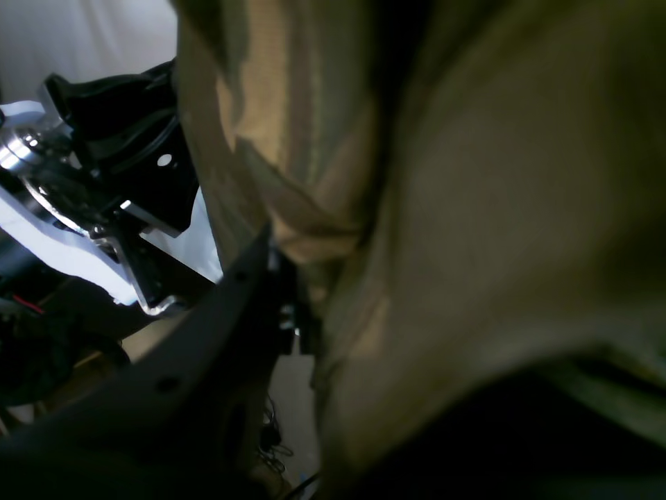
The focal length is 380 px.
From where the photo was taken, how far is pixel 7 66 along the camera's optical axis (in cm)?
39.6

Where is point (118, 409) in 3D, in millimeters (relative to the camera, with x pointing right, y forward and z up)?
(-29, 51, -22)

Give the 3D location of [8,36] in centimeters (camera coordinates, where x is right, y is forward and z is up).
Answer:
(-31.8, 36.7, 20.9)

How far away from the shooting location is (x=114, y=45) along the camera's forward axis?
0.261 metres

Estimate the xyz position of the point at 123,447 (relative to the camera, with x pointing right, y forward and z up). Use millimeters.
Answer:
(-25, 45, -24)

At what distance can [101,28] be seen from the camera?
26.3 centimetres

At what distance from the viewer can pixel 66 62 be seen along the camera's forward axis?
0.312 m

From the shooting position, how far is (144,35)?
0.237m

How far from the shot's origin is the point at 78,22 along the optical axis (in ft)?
0.917

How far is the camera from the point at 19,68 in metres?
0.380

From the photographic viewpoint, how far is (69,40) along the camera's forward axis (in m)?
0.297

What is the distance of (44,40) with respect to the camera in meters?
0.323
